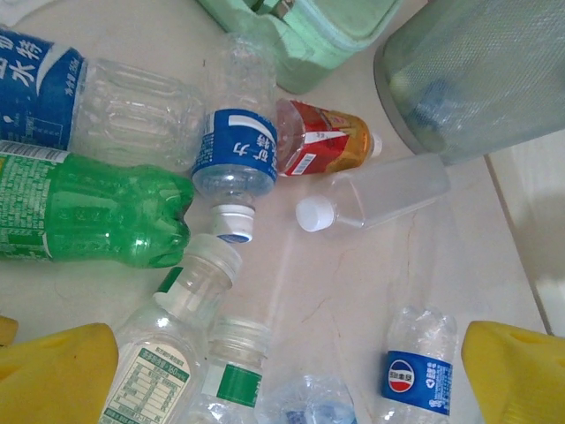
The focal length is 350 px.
If the camera moved only as far as the red-labelled bottle at (322, 146) is away, would it still fall short of the green bottle at (89, 207)? -> No
What sign is the green bottle at (89, 207)'s horizontal offset from centre if leftward counts as positive, negative or positive? -> Positive
If the green bottle at (89, 207) were perfectly sharp in this shot, would any blur on the red-labelled bottle at (322, 146) come from it being in front of the focus or behind the focus? -> Behind the focus
Left or right: which direction should I push the green bottle at (89, 207) to widen its gap from the photo's centre line? -> Left
